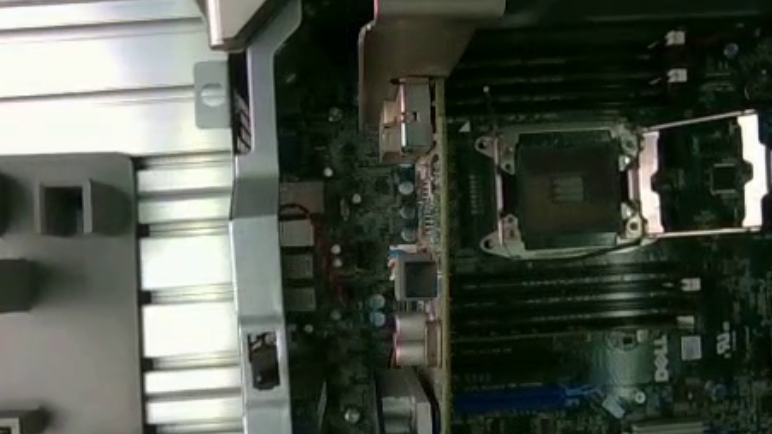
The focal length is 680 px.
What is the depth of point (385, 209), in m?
0.380
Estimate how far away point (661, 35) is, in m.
0.374
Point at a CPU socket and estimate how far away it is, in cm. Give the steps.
Position in the image: (566, 180)
Edges: (495, 194), (635, 187)
Size in pixels = sqrt((635 - 495)**2 + (194 - 187)**2) = 140 px
Physical size ~ 7.9 cm
Distance from the camera = focal length * physical size / size in pixels = 680 * 7.9 / 140 = 38.4 cm
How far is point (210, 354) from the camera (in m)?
0.399
